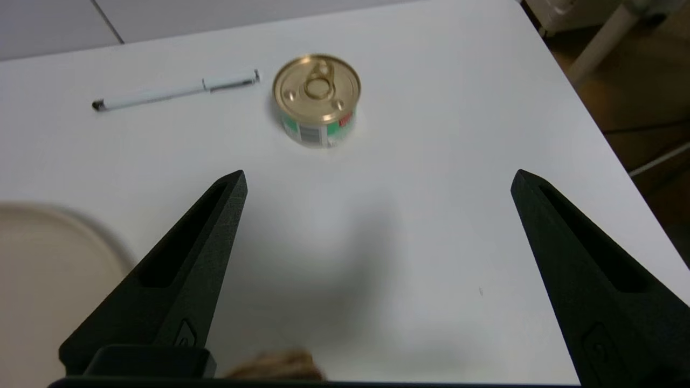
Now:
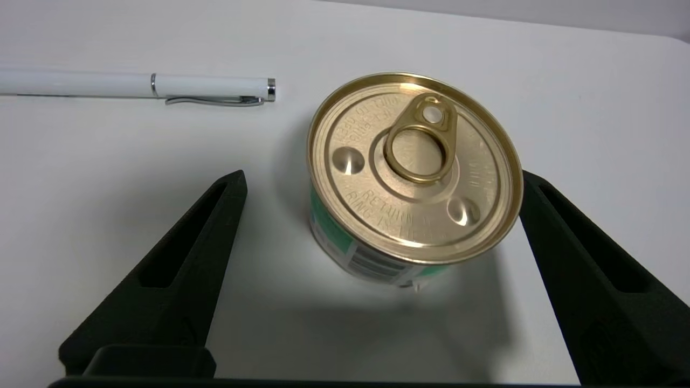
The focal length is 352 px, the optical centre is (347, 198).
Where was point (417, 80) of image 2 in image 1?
[314, 56]
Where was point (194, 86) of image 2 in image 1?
[220, 81]
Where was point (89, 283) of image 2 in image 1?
[200, 168]
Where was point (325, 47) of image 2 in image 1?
[282, 45]
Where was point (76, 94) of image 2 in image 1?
[169, 96]
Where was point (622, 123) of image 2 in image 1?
[461, 49]
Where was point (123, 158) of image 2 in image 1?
[198, 120]
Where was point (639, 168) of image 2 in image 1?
[467, 73]
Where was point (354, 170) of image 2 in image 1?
[293, 98]
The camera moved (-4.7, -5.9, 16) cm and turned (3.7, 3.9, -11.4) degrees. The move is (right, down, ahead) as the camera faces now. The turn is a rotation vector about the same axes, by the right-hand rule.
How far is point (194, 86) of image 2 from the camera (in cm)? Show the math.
In image 1: (220, 81)
Lens distortion: small
With the camera's turn undone = (220, 81) rotated by (-3.7, -3.9, 11.4) degrees = (219, 78)
Disparity in x = 219 - 194 = 25 px
Pixels from centre = 219 - 347 = -128 px
Depth = (focal length · move right - pixels from centre · move ahead) / disparity = (352 · (-4.7) - (-128) · 16) / 25 = (-1654.4 - (-2048)) / 25 = 393.6 / 25 = 15.7 cm
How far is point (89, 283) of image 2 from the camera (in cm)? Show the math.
In image 1: (200, 168)
Lens distortion: small
With the camera's turn undone = (200, 168) rotated by (-3.7, -3.9, 11.4) degrees = (179, 159)
Disparity in y = 159 - 283 = -124 px
Pixels from centre = 159 - 198 = -39 px
Depth = (focal length · move down - pixels from centre · move ahead) / disparity = (352 · (-5.9) - (-39) · 16) / (-124) = (-2076.8 - (-624)) / (-124) = -1452.8 / (-124) = 11.7 cm
